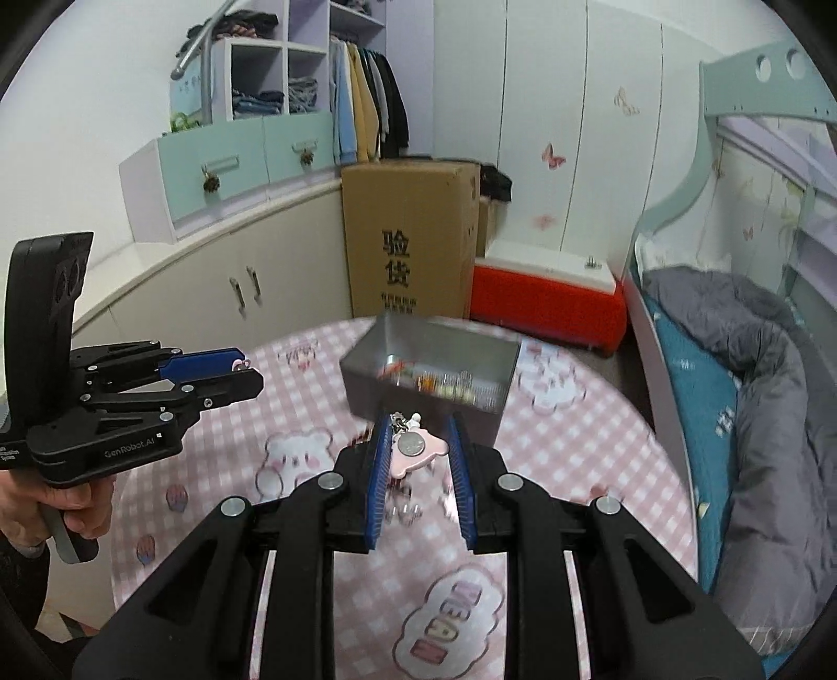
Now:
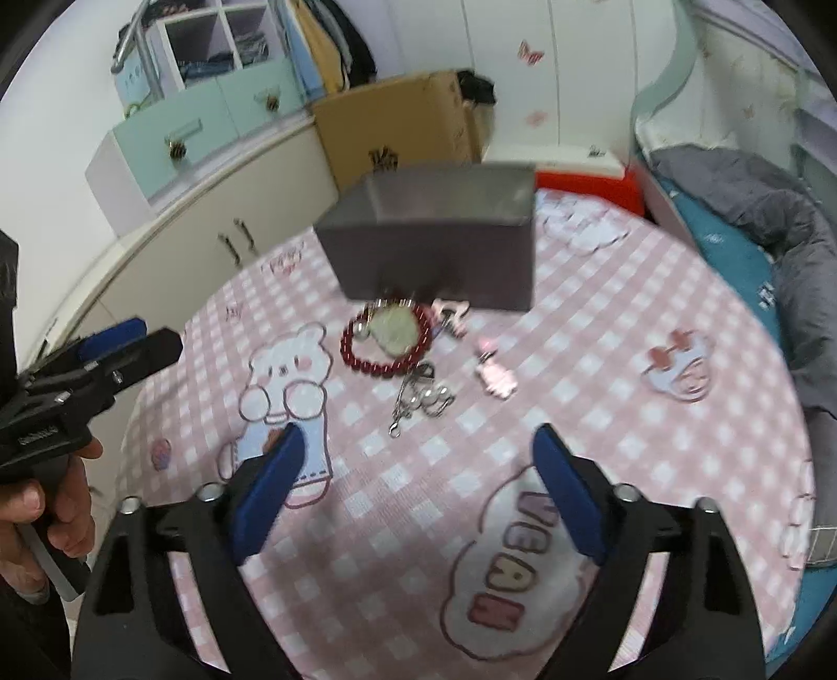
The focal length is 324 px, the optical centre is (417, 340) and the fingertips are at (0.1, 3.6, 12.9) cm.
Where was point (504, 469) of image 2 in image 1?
[447, 566]
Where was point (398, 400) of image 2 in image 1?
[383, 508]
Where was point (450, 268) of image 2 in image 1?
[437, 412]
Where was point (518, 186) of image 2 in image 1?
[505, 353]
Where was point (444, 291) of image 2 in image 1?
[430, 427]
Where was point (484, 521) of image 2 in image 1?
[429, 596]
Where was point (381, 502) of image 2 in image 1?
[362, 574]
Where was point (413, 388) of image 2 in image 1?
[394, 501]
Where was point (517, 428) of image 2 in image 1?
[460, 541]
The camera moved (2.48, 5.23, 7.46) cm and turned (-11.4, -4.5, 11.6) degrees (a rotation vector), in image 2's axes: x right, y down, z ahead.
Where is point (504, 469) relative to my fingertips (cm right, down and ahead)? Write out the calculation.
Same point in image 1: (447, 566)
Lens distortion: too large to triangulate
Depth ≈ 14.2 cm
Right of the camera ≈ 4.1 cm
Down from the camera ≈ 6.2 cm
From the fingertips = (right, down, depth) − fingertips = (4.1, 6.2, 14.2) − (0.1, 3.6, 12.9) = (4.0, 2.6, 1.3) cm
Between the fingers? no
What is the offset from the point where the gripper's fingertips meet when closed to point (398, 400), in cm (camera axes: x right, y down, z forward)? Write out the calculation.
Same point in image 1: (383, 508)
Lens distortion: noticeable, but triangulation still works here
Corrected for the turn = (383, 508) rotated by (11.4, 4.5, -11.6) degrees = (436, 434)
Disparity in x = 436 − 398 = 38 px
Pixels from centre = 436 − 417 = 19 px
Depth = (focal length × move right − pixels from centre × move ahead) / disparity = (324 × 2.48 − 19 × 7.46) / 38 = (803.52 − 141.74) / 38 = 661.78 / 38 = 17.4 cm
Right of the camera = (x − centre x) × depth / focal length = (398 − 417) × 17.4 / 324 = -1.0 cm
Down from the camera = (y − centre y) × depth / focal length = (400 − 340) × 17.4 / 324 = 3.2 cm
From the fingertips = (right, down, depth) − fingertips = (-1.0, 3.2, 17.4) − (0.1, 3.6, 12.9) = (-1.1, -0.4, 4.5) cm
Between the fingers? no
